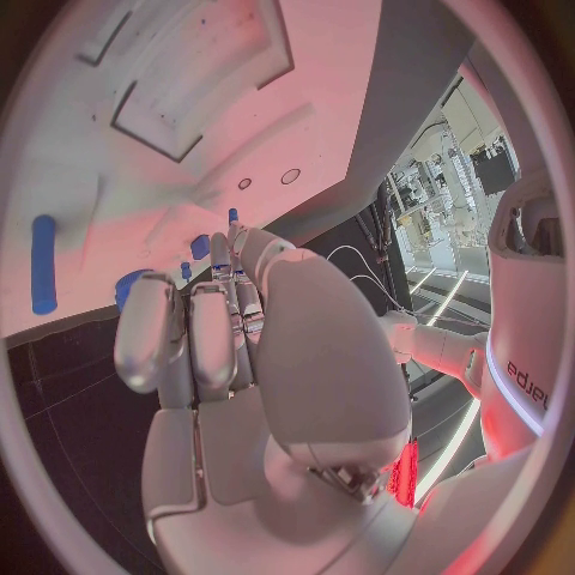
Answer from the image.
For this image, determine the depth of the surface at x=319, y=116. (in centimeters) 9.5
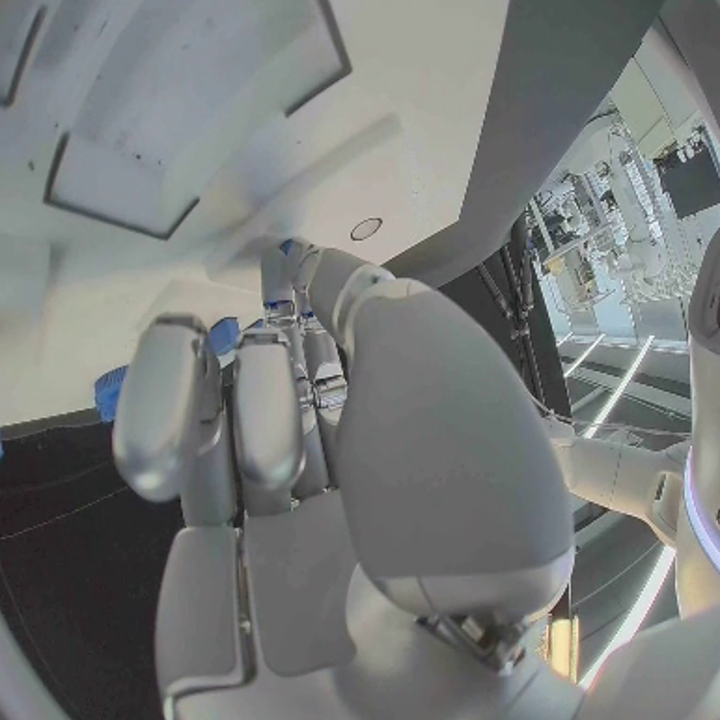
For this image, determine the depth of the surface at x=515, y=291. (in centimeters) 60.6
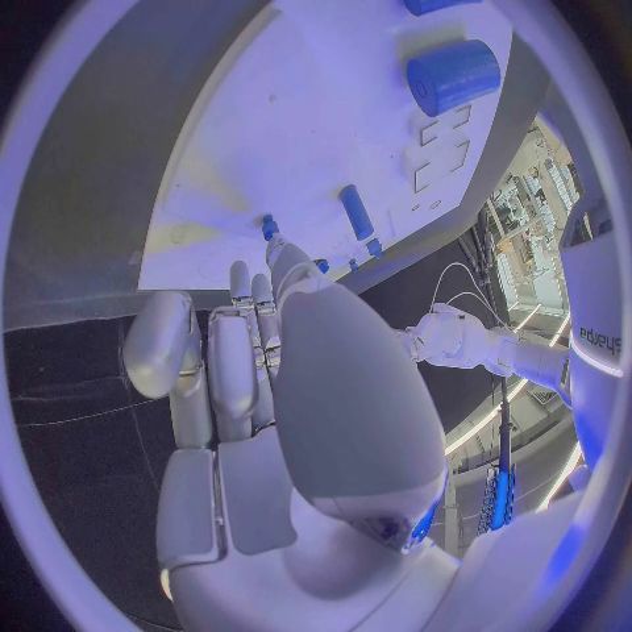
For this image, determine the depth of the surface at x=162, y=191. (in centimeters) 8.2
